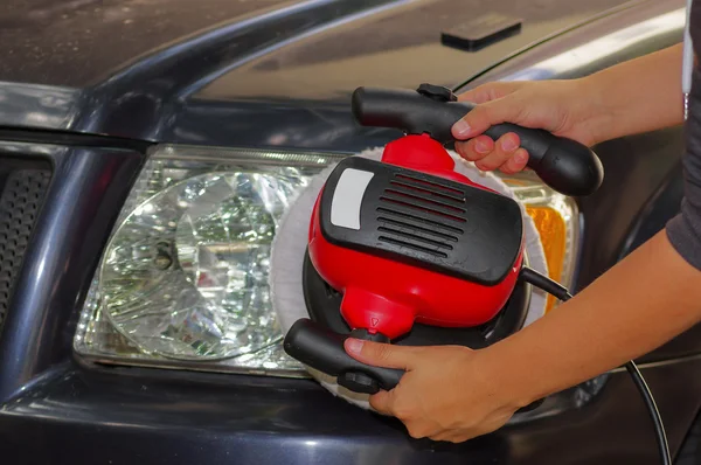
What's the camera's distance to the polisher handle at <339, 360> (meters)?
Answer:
That's 1.379 meters.
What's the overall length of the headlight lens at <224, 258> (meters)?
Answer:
close to 0.451 meters
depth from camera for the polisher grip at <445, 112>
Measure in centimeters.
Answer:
Roughly 146.5 centimeters.
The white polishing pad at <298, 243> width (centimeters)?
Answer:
Just about 24.7 centimeters.
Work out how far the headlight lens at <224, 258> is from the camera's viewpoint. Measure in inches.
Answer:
The depth is 60.2 inches.
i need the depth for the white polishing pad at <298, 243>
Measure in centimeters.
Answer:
Depth: 149.3 centimeters.
